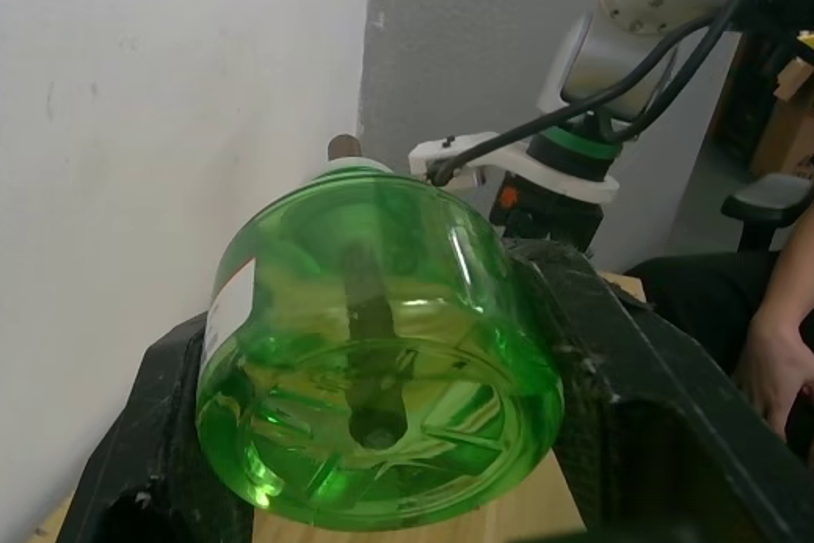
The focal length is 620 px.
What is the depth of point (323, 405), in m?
0.07
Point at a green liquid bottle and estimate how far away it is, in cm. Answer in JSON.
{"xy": [380, 382], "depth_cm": 7.2}
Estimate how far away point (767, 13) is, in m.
0.27
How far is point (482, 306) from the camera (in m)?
0.07
